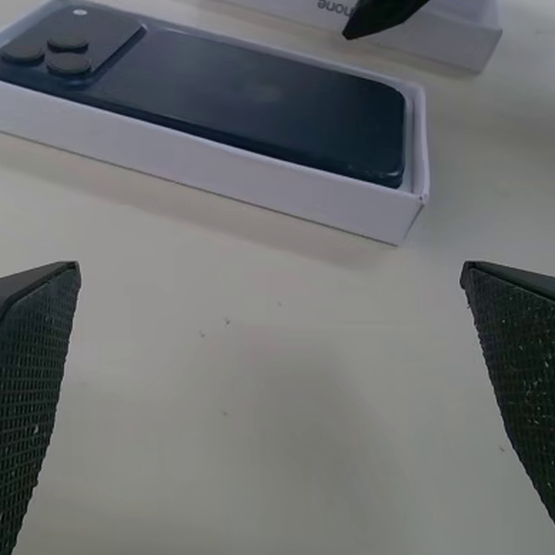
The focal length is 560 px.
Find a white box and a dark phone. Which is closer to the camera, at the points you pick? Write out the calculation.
White box: at (377, 212), depth ≈ 18.4 cm
Dark phone: at (111, 60), depth ≈ 21.2 cm
Comparison: 18.4 < 21.2
Answer: white box
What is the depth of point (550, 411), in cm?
7.6
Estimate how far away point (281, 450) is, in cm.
12.4
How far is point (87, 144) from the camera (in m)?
0.197
